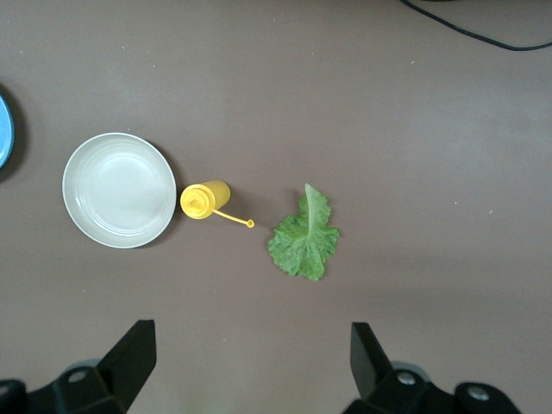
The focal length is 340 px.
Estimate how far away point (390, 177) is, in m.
0.577
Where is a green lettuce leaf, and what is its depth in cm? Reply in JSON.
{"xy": [304, 241], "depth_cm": 57.5}
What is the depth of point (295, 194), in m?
0.586
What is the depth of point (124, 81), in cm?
56.4
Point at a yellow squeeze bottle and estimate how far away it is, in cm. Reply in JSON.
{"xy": [202, 200], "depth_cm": 44.1}
